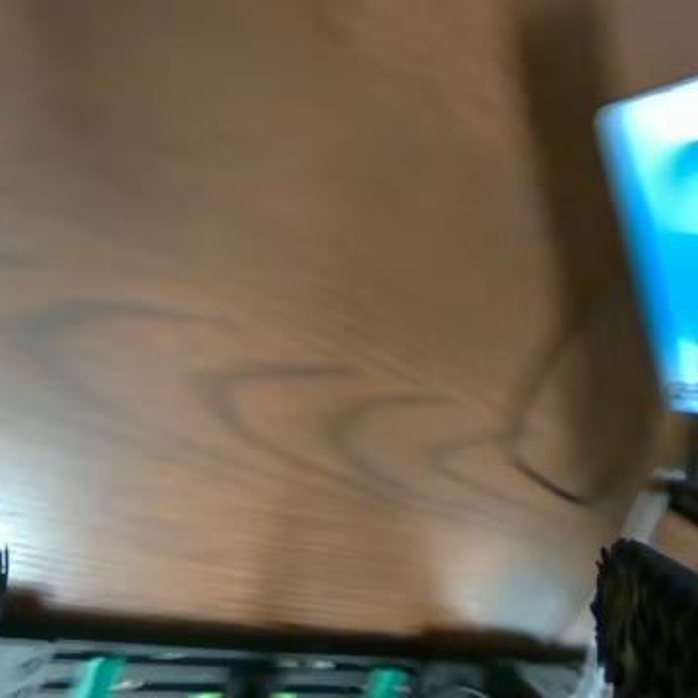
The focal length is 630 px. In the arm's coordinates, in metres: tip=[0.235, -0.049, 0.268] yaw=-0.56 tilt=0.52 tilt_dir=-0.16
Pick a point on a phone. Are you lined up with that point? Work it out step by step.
Phone: pixel (691, 136)
Where the gripper would land: (50, 288)
Offset right in the picture ≈ 0.264 m
Offset up in the picture ≈ 0.081 m
Picture right, in the arm's axes = (cos(yaw), sin(yaw)) = (cos(-0.56), sin(-0.56)) = (0.847, -0.531)
Picture up, in the arm's axes = (-sin(yaw), cos(yaw)) = (0.531, 0.847)
Move = offset right * picture right + offset up * picture up = 0.264 * (0.847, -0.531) + 0.081 * (0.531, 0.847) = (0.267, -0.072) m
Target = tip + move = (0.235, -0.049) + (0.267, -0.072) = (0.502, -0.121) m
Length of the move = sqrt(0.267^2 + (-0.072)^2) = 0.277 m
Lined up (within 0.02 m)? 0.277 >= 0.02, so no
